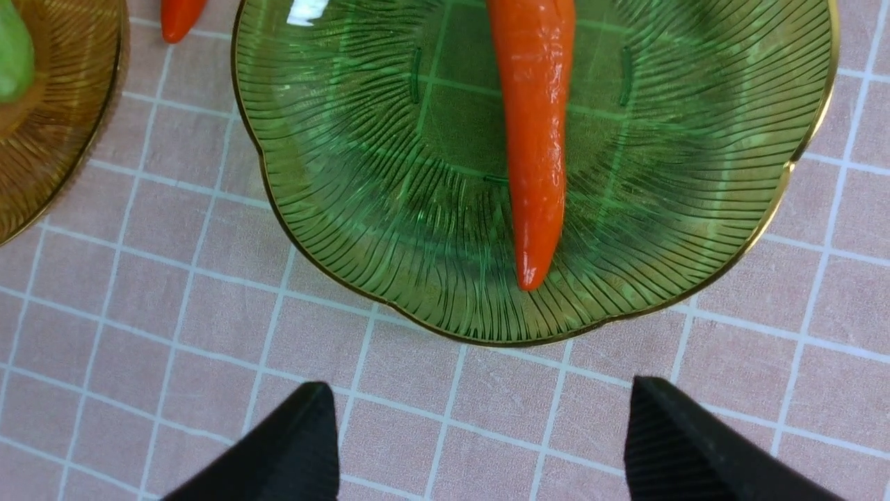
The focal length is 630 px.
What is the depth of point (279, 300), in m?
0.320
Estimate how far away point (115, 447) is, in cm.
33.2
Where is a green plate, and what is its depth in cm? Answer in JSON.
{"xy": [348, 174], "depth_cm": 30.9}
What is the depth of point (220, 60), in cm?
33.0
